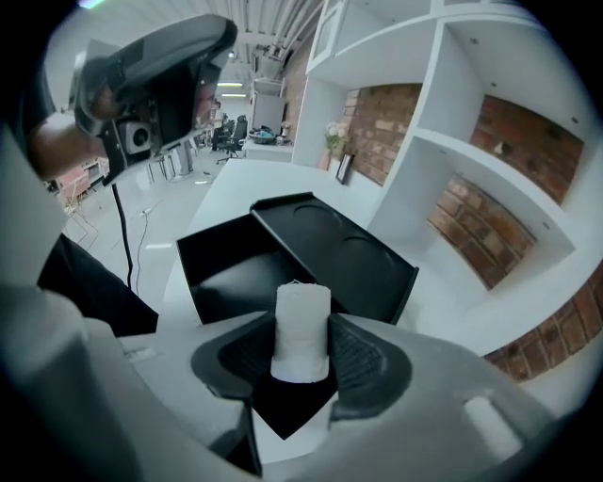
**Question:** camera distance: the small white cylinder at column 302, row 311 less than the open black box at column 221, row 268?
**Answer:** yep

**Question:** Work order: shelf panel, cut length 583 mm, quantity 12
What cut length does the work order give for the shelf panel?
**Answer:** 583 mm

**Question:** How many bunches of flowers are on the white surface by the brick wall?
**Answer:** There is one bunch of flowers.

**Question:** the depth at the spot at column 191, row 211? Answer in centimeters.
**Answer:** 175.6

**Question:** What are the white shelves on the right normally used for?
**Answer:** Storing or displaying things

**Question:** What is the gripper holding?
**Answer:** A small white cylinder

